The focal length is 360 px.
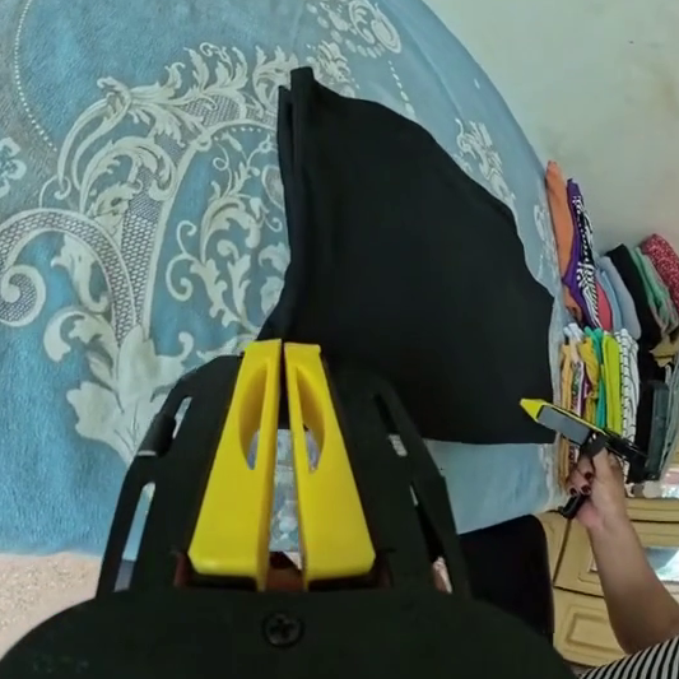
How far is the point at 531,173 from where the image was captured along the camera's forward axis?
47.06 inches

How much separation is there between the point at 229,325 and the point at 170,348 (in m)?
0.058

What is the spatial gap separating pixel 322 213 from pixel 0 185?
1.015ft

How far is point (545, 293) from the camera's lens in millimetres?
918

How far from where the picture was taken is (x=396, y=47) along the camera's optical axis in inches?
24.49

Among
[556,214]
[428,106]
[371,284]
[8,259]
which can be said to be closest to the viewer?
[8,259]

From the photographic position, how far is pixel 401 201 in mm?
506

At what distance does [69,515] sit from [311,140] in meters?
0.427

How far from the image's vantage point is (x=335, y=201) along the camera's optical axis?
400 mm

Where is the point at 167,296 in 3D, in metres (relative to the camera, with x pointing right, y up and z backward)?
(-0.134, 0.036, -0.258)

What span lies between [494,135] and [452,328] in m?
0.755

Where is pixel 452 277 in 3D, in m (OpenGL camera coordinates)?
(0.191, 0.104, -0.586)

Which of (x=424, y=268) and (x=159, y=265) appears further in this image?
(x=424, y=268)

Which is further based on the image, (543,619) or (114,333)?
(543,619)

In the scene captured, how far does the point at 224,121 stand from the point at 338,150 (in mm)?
148

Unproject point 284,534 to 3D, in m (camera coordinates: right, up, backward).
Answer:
(-0.044, -0.172, -0.285)

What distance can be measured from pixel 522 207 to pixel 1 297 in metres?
1.230

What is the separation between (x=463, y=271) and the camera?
61.2 centimetres

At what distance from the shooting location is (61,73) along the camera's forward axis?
19.8cm

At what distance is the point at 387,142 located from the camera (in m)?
0.498

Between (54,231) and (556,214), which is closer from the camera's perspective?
(54,231)

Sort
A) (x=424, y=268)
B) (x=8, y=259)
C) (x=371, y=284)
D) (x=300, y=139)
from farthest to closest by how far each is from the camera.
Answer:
(x=424, y=268) > (x=371, y=284) > (x=300, y=139) > (x=8, y=259)

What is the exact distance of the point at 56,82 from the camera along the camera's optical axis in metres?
0.196
